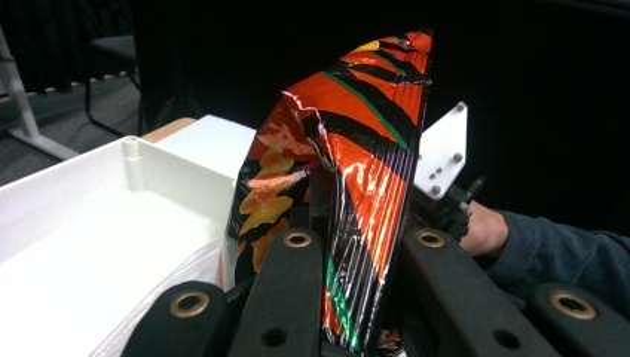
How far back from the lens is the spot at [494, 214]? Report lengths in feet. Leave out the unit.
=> 1.0
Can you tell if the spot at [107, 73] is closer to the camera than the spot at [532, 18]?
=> No.
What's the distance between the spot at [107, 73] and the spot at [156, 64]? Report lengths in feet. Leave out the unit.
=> 4.3
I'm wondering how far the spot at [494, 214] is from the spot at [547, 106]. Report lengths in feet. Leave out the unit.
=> 3.4
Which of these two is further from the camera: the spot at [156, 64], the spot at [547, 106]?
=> spot at [156, 64]
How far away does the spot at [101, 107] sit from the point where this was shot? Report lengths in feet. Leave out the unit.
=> 6.7
